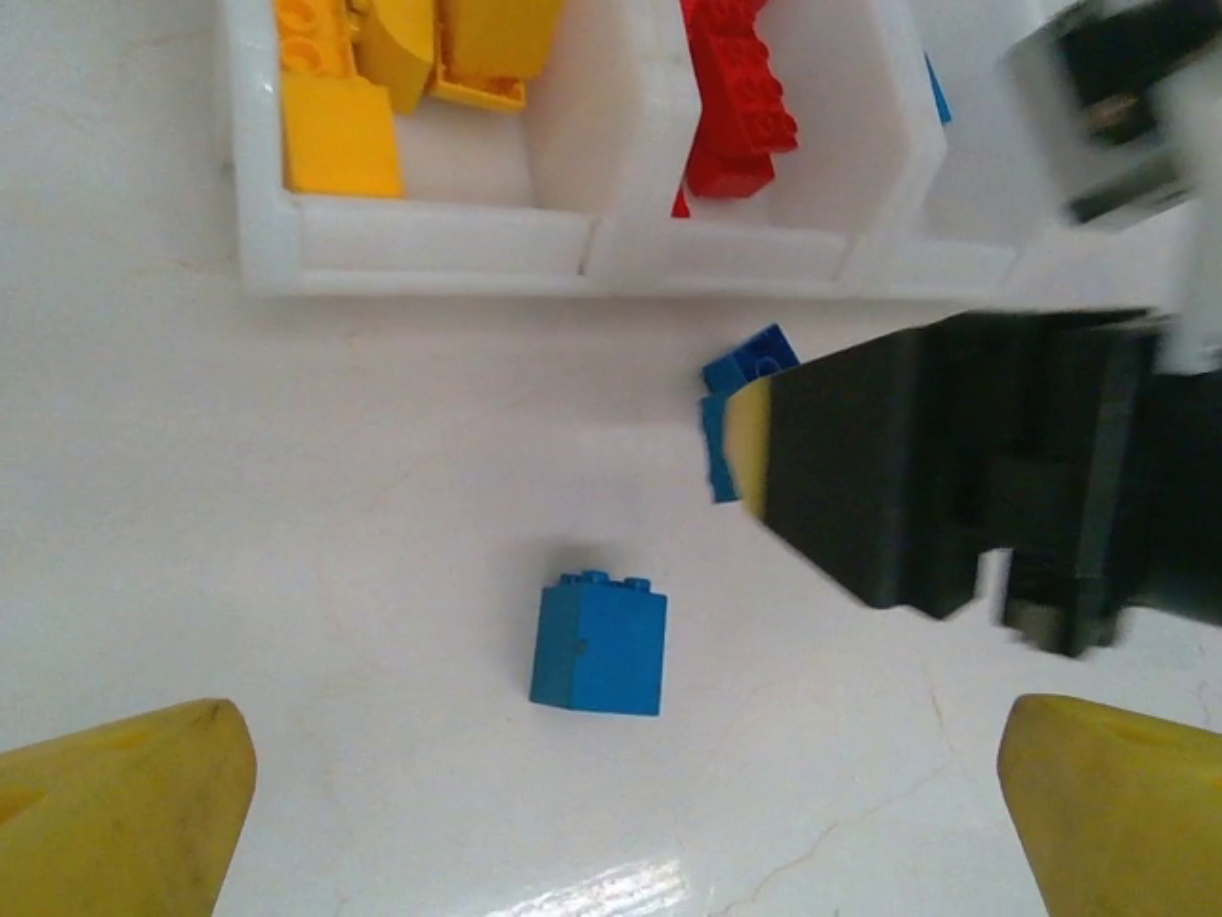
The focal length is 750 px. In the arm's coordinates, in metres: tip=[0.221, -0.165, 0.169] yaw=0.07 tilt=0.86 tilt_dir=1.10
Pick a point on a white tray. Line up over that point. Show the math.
White tray: pixel (440, 245)
Where the gripper would land: (359, 693)
Gap right in the picture ≈ 0.006 m
Gap up in the picture ≈ 0.129 m
Picture right, in the arm's axes = (cos(yaw), sin(yaw)) = (cos(0.07), sin(0.07)) = (0.998, 0.070)
Picture up, in the arm's axes = (-sin(yaw), cos(yaw)) = (-0.070, 0.998)
Move = gap right × picture right + gap up × picture up = 0.006 × (0.998, 0.070) + 0.129 × (-0.070, 0.998) = (-0.003, 0.129) m
Goal = tip + move = (0.221, -0.165) + (-0.003, 0.129) = (0.218, -0.036) m
Distance to move = √((-0.003)² + 0.129²) = 0.129 m
Already lined up (within 0.02 m)? 0.129 ≥ 0.02, so no
